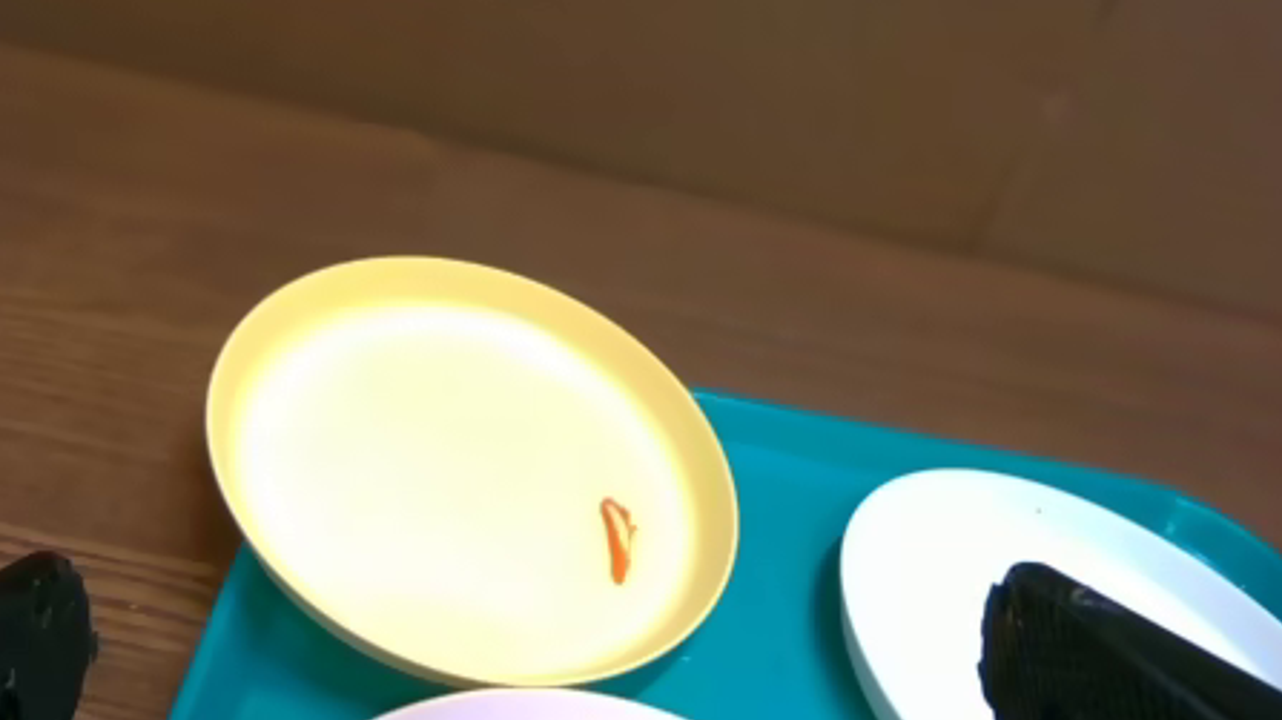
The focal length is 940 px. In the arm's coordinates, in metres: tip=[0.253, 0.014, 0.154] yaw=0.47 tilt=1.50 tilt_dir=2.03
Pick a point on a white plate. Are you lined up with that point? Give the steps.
White plate: pixel (945, 526)
Where the gripper would land, going straight down: below the picture
Offset right in the picture ~ 0.199 m
Offset up in the picture ~ 0.200 m
Picture right, in the arm's axes = (cos(yaw), sin(yaw)) = (cos(0.47), sin(0.47)) = (0.892, 0.453)
Picture up, in the arm's axes = (-sin(yaw), cos(yaw)) = (-0.453, 0.892)
Move = offset right * picture right + offset up * picture up = 0.199 * (0.892, 0.453) + 0.200 * (-0.453, 0.892) = (0.087, 0.269) m
New position = tip + move = (0.253, 0.014) + (0.087, 0.269) = (0.340, 0.283) m
Distance to move = sqrt(0.087**2 + 0.269**2) = 0.283 m
Lined up (within 0.02 m)? 0.283 >= 0.02, so no
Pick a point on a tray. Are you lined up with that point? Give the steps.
Tray: pixel (282, 687)
Where the gripper would land, going straight down: below the picture
Offset right in the picture ~ -0.033 m
Offset up in the picture ~ 0.100 m
Picture right, in the arm's axes = (cos(yaw), sin(yaw)) = (cos(0.47), sin(0.47)) = (0.892, 0.453)
Picture up, in the arm's axes = (-sin(yaw), cos(yaw)) = (-0.453, 0.892)
Move = offset right * picture right + offset up * picture up = -0.033 * (0.892, 0.453) + 0.100 * (-0.453, 0.892) = (-0.075, 0.074) m
New position = tip + move = (0.253, 0.014) + (-0.075, 0.074) = (0.178, 0.088) m
Distance to move = sqrt((-0.075)**2 + 0.074**2) = 0.105 m
Lined up (within 0.02 m)? 0.105 >= 0.02, so no
